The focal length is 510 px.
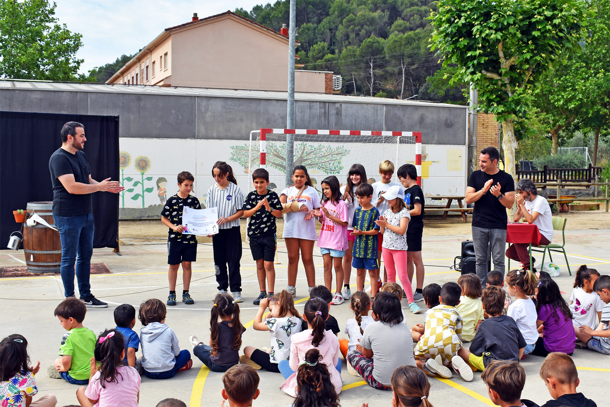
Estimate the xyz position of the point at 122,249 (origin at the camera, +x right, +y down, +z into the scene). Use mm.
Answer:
(-4077, 1029, 11492)

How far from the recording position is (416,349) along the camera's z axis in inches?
179

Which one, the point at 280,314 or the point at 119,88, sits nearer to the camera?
the point at 280,314

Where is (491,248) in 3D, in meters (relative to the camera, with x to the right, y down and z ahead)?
(2.44, 0.58, 6.72)

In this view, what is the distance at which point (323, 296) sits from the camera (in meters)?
4.60

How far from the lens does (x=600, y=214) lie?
65.7 ft

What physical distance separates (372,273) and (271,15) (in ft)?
233

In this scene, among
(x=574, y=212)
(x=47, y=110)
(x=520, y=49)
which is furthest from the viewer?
(x=574, y=212)

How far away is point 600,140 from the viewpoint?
41.0 meters

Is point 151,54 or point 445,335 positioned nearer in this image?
point 445,335

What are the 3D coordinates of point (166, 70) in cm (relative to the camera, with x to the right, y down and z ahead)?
(-896, -857, 3325)

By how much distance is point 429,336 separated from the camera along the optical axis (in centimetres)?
446

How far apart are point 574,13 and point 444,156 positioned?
364 inches

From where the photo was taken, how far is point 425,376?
2.87 metres

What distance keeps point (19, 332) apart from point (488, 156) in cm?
571

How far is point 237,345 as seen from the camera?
4348mm

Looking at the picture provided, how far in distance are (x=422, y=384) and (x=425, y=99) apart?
236 ft

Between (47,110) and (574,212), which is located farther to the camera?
(574,212)

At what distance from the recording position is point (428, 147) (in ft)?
66.1

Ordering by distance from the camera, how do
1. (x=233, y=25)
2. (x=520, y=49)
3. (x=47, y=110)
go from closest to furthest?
(x=520, y=49)
(x=47, y=110)
(x=233, y=25)

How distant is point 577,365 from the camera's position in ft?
15.5

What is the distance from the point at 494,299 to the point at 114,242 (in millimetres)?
8064

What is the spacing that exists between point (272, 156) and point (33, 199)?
963 centimetres
